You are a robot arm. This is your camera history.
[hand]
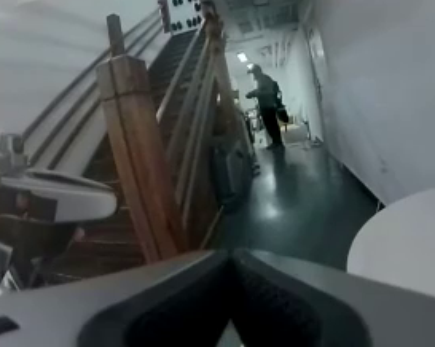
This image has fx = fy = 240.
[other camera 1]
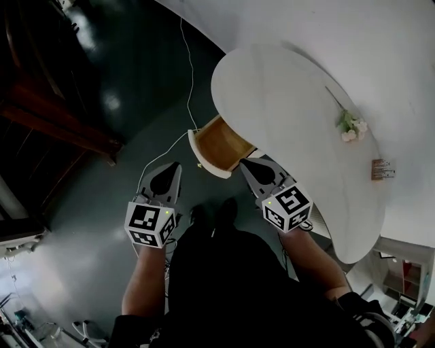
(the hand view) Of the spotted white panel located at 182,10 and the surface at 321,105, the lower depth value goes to the surface at 321,105.
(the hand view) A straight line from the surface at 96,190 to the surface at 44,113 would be 2.3 m long.
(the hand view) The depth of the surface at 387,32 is 1.0 m.
